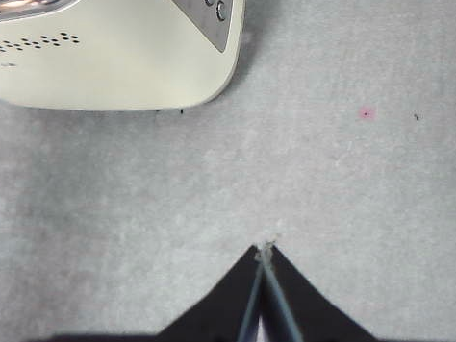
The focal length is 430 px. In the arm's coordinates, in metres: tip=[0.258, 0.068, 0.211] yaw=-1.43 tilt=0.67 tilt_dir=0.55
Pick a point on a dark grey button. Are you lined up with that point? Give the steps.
Dark grey button: pixel (220, 9)
Going straight down, the gripper lands at: (350, 268)
Gap right in the image ≈ -0.076 m
Gap up in the image ≈ 0.181 m
Image right, in the arm's axes = (cos(yaw), sin(yaw)) = (cos(-1.43), sin(-1.43)) = (0.140, -0.990)
Image up, in the arm's axes = (-sin(yaw), cos(yaw)) = (0.990, 0.140)
Move = gap right * image right + gap up * image up = -0.076 * (0.140, -0.990) + 0.181 * (0.990, 0.140) = (0.169, 0.101) m
Goal = tip + move = (0.258, 0.068) + (0.169, 0.101) = (0.427, 0.169) m
Length of the move = sqrt(0.169^2 + 0.101^2) = 0.197 m
Lined up (within 0.02 m)? 0.197 >= 0.02, so no
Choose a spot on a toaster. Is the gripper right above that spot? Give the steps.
Toaster: pixel (68, 25)
Going straight down, the gripper lands at: (350, 268)
Gap right in the image ≈ -0.120 m
Gap up in the image ≈ 0.120 m
Image right, in the arm's axes = (cos(yaw), sin(yaw)) = (cos(-1.43), sin(-1.43)) = (0.140, -0.990)
Image up, in the arm's axes = (-sin(yaw), cos(yaw)) = (0.990, 0.140)
Move = gap right * image right + gap up * image up = -0.120 * (0.140, -0.990) + 0.120 * (0.990, 0.140) = (0.102, 0.136) m
Goal = tip + move = (0.258, 0.068) + (0.102, 0.136) = (0.360, 0.204) m
Length of the move = sqrt(0.102^2 + 0.136^2) = 0.170 m
Lined up (within 0.02 m)? 0.170 >= 0.02, so no
